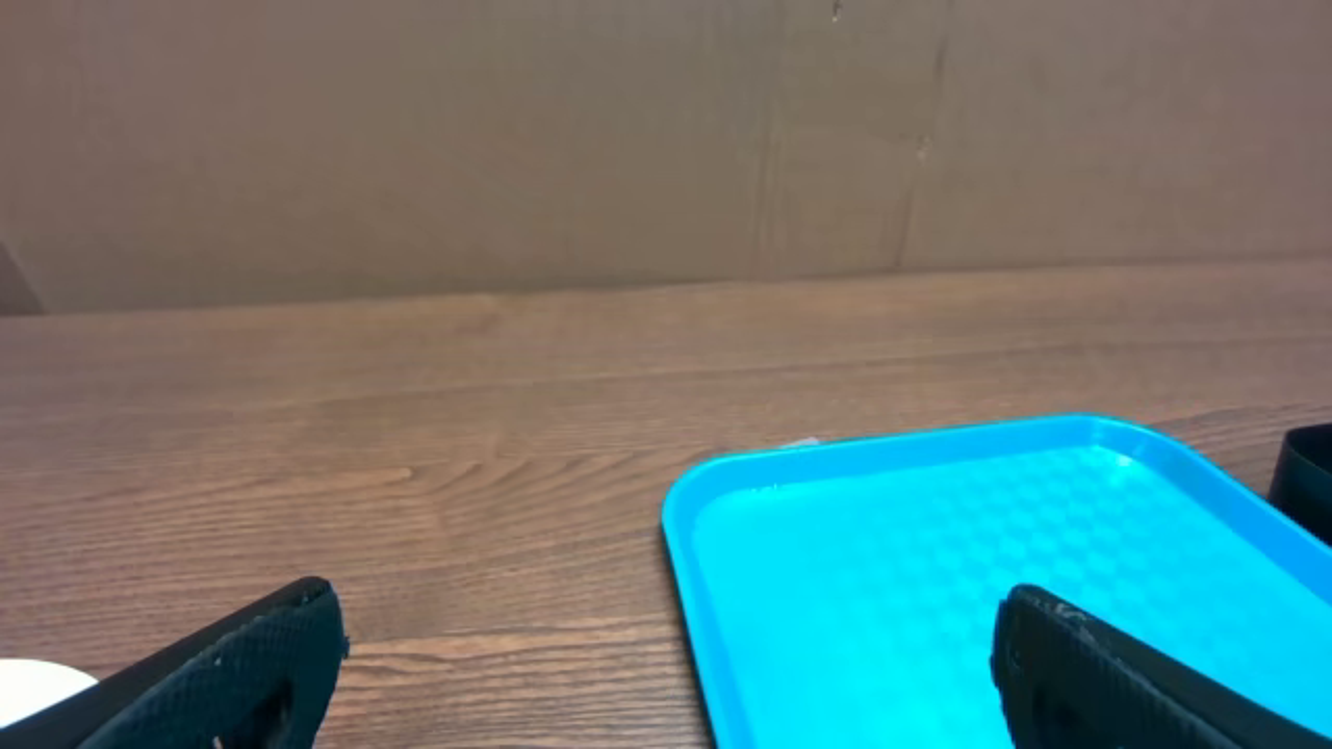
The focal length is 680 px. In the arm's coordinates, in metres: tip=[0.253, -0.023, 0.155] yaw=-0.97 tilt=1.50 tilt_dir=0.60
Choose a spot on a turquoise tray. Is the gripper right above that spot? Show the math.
Turquoise tray: pixel (858, 544)
Spot straight below the gripper: below the image
Error right in the image ~ 0.098 m
Error up in the image ~ 0.182 m
Image right, in the arm's axes = (cos(yaw), sin(yaw)) = (cos(-0.97), sin(-0.97)) = (0.565, -0.825)
Image up, in the arm's axes = (-sin(yaw), cos(yaw)) = (0.825, 0.565)
Move = error right * image right + error up * image up = 0.098 * (0.565, -0.825) + 0.182 * (0.825, 0.565) = (0.206, 0.022) m
Goal = tip + move = (0.253, -0.023) + (0.206, 0.022) = (0.459, -0.001) m
Length of the move = sqrt(0.206**2 + 0.022**2) = 0.207 m
Lined up (within 0.02 m)? 0.207 >= 0.02, so no
